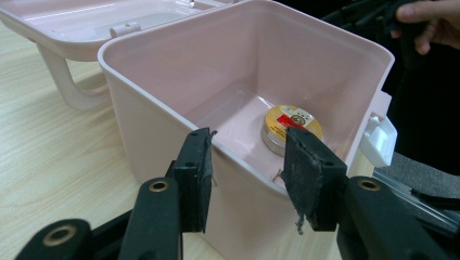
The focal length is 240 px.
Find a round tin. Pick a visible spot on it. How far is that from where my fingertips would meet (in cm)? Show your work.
Where the fingertips would meet: at (250, 145), depth ≈ 11.4 cm
Round tin: at (284, 116), depth ≈ 27.6 cm
Forward = object depth - fingertip depth = 27.6 - 11.4 = 16.2 cm
Right of the fingertips ≈ 5.4 cm
Down from the fingertips ≈ -2.4 cm
Total distance = sqrt(forward^2 + right^2 + down^2) = sqrt(16.2^2 + 5.4^2 + (-2.4)^2) = 17.2 cm
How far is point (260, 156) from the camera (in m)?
0.265
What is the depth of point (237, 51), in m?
0.279
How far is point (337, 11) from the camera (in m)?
0.342
